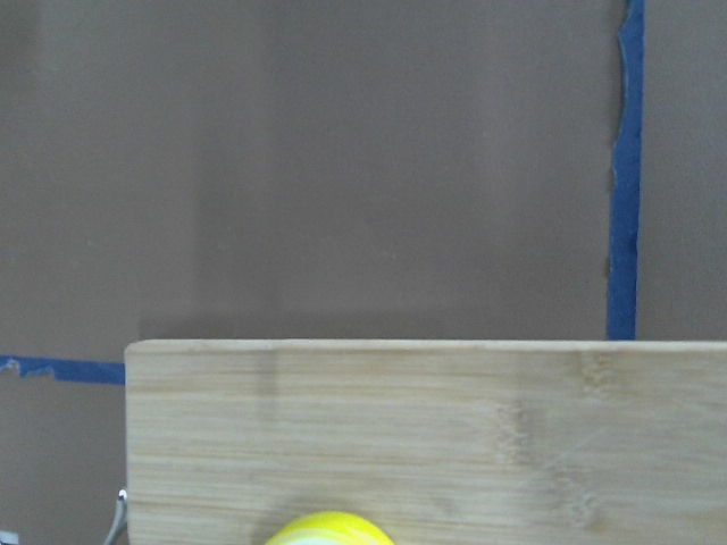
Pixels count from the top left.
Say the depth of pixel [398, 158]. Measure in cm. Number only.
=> 21.7
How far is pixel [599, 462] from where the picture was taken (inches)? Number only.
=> 7.2
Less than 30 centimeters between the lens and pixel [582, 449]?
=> Yep
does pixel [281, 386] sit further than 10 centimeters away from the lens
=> Yep
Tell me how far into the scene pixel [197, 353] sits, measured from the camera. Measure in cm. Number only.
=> 21.4
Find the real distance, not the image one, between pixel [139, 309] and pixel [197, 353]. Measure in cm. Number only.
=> 4.7
